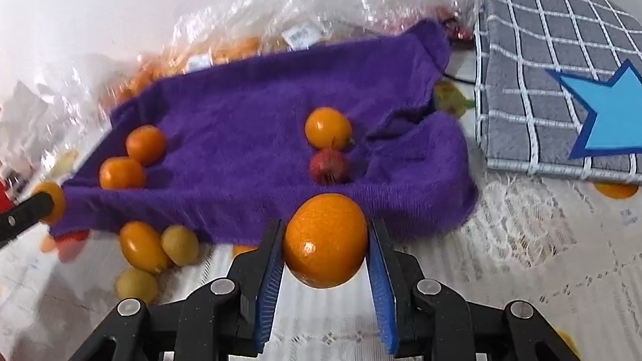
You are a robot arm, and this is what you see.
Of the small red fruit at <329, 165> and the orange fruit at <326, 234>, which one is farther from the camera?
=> The small red fruit.
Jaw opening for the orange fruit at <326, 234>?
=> 2.9 cm.
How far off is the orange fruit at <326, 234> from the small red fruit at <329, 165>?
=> 9.2 cm.
